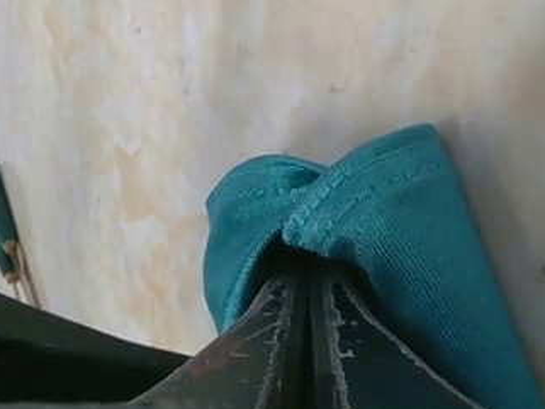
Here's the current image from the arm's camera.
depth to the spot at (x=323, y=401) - 7.9 centimetres
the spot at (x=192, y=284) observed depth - 23.3 centimetres
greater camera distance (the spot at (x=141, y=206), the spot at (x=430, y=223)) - the spot at (x=141, y=206)
